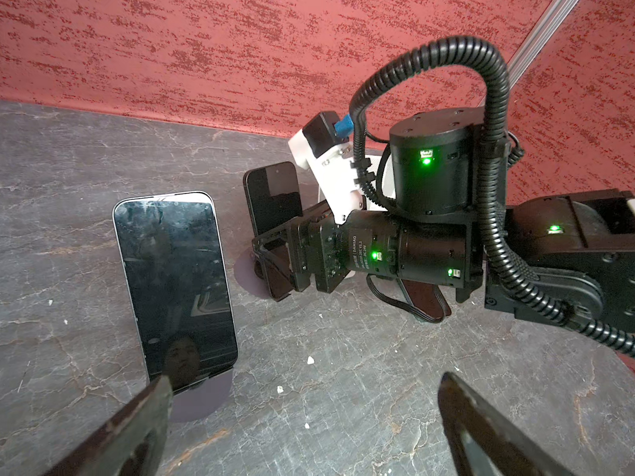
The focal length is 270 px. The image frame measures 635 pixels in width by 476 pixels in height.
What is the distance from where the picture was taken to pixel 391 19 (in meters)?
0.543

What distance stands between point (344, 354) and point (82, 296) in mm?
311

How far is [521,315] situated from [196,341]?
236mm

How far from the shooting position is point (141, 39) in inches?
17.42

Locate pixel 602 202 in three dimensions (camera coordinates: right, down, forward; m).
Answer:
(0.184, -0.022, 0.182)

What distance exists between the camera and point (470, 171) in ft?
0.566

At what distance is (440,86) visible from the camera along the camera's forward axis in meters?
0.698

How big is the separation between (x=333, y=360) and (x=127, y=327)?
0.239m

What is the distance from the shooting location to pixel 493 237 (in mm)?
166

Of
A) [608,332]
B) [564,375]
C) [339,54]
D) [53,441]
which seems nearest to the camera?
[608,332]

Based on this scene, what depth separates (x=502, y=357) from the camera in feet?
1.416

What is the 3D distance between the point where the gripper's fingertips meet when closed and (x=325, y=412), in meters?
0.241

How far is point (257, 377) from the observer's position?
29.6 cm

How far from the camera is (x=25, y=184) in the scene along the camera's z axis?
0.342 meters

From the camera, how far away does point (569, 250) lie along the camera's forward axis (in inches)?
6.31

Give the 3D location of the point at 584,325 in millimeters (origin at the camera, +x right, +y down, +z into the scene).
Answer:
(150, 46, 159)

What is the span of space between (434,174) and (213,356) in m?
0.216

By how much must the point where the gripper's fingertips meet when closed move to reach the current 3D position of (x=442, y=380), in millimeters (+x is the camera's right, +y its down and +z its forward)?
(50, -3, 4)

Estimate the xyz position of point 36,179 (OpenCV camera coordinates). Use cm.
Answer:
(-39.0, -7.6, 35.2)

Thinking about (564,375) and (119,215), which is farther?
(564,375)

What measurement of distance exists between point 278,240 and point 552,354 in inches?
19.90

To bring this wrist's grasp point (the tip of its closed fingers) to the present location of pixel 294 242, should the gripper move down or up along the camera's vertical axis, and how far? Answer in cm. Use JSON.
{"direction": "up", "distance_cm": 4.7}

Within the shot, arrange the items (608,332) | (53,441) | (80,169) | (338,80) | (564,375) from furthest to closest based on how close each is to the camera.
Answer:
(338,80) > (564,375) > (80,169) > (53,441) > (608,332)

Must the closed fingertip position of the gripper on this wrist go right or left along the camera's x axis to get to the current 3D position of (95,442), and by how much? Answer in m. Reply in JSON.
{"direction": "left", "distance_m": 0.049}

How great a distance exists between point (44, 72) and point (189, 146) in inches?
9.99

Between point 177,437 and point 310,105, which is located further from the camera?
point 310,105
